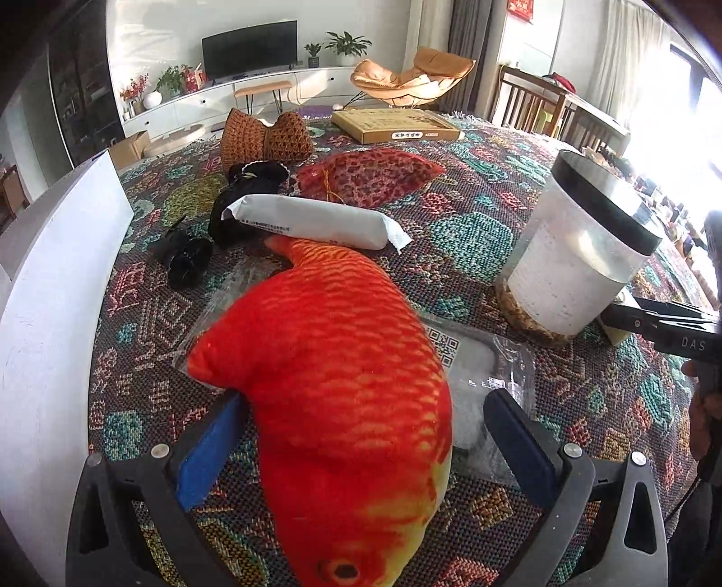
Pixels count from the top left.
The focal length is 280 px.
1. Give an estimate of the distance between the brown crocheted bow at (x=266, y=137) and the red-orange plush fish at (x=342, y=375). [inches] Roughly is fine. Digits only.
12
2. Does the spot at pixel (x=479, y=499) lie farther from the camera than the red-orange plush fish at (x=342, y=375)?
yes
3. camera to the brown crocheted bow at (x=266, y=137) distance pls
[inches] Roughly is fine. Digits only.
10
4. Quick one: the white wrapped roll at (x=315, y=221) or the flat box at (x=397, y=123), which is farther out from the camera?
flat box
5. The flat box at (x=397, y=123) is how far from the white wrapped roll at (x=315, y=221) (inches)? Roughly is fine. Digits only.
12
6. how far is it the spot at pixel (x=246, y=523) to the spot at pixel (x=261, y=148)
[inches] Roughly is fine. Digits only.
13
